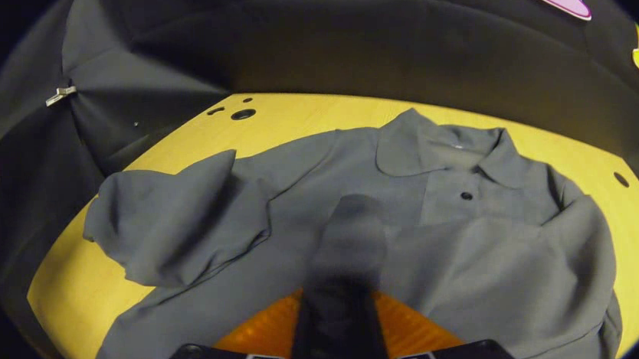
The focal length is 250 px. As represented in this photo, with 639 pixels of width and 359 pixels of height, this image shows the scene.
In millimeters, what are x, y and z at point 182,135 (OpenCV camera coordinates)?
(-292, -110, 462)

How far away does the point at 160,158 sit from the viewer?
0.395 meters

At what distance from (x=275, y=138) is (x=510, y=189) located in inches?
14.28

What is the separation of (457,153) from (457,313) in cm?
25.2

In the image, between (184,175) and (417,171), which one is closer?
(184,175)

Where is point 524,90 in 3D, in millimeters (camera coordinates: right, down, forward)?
(392, -203, 323)

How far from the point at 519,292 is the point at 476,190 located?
0.528ft

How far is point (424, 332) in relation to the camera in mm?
78

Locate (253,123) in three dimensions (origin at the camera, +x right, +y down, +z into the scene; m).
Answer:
(-0.128, -0.123, 0.454)

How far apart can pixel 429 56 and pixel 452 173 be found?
25.5 cm

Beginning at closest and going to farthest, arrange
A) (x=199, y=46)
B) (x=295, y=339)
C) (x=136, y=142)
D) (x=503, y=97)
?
1. (x=295, y=339)
2. (x=503, y=97)
3. (x=199, y=46)
4. (x=136, y=142)

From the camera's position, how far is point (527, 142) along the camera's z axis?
13.36 inches

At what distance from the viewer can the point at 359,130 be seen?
0.352 meters

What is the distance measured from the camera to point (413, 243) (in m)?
0.191

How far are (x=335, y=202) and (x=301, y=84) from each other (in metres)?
0.380

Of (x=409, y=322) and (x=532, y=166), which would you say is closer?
(x=409, y=322)

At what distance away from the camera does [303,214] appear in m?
0.246

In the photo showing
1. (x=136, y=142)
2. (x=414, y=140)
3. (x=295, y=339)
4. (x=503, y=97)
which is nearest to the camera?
(x=295, y=339)

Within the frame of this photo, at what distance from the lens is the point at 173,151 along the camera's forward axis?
0.406 metres

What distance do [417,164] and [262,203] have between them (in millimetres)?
196

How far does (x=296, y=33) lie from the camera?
0.384 metres

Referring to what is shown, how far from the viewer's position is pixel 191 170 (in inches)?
8.75

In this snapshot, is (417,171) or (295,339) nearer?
(295,339)
